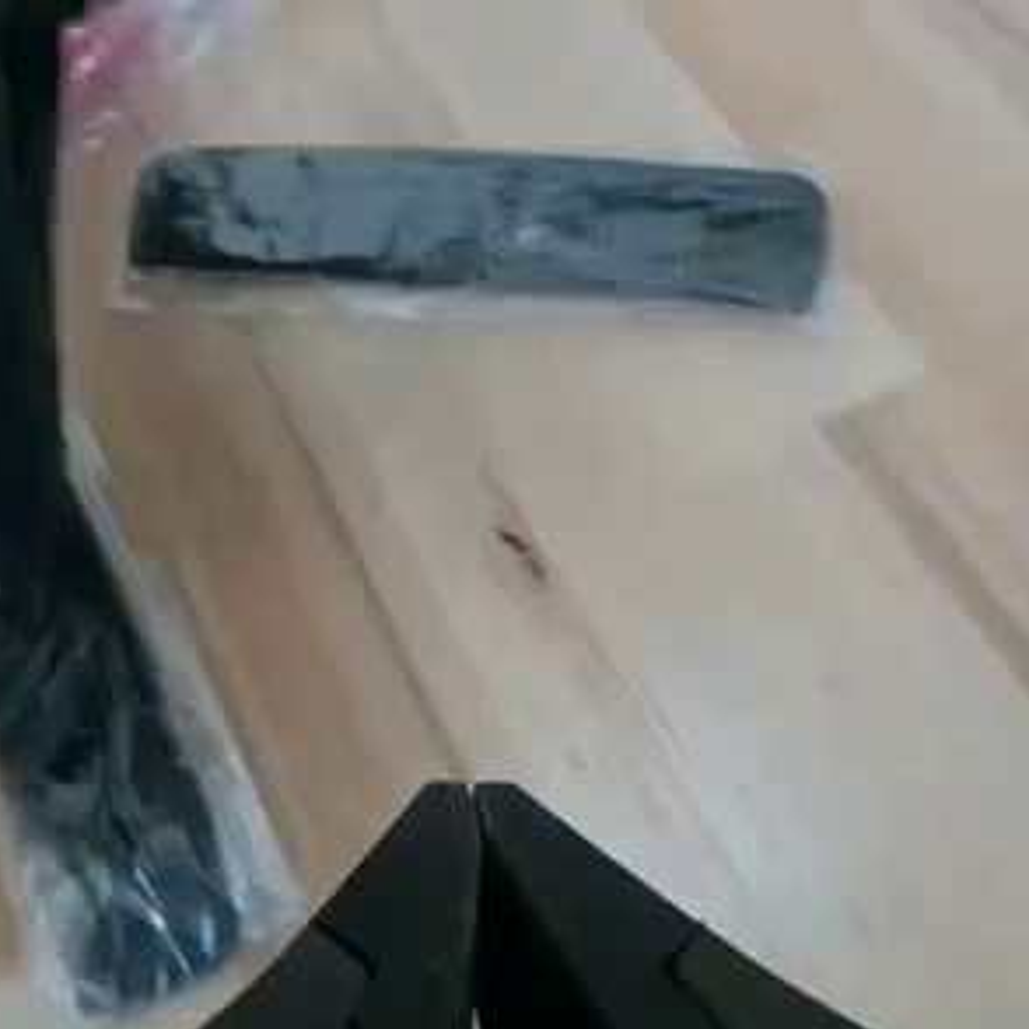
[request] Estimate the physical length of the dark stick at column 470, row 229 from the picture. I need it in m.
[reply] Around 0.128 meters long.
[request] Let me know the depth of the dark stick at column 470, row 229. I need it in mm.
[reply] That's 206 millimeters.
